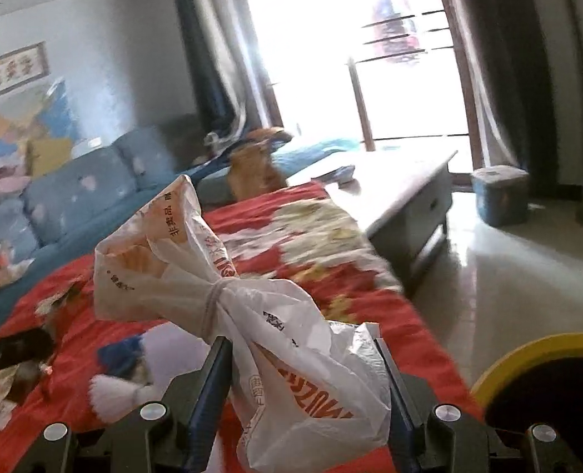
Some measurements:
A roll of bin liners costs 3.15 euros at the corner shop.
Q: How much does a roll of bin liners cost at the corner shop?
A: 3.15 euros
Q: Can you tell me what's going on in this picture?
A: A gripper is holding up a crumpled, whitish plastic bag or wrapper in a room with a red patterned cloth, a blue sofa and bright windows.
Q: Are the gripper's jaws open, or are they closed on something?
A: They are closed on a crumpled, whitish piece of plastic.
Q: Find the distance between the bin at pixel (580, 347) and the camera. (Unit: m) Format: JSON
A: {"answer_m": 0.25}
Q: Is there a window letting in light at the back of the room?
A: Yes, there is.
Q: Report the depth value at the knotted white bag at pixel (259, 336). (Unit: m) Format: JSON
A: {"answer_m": 0.11}
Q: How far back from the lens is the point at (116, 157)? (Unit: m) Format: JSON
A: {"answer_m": 2.61}
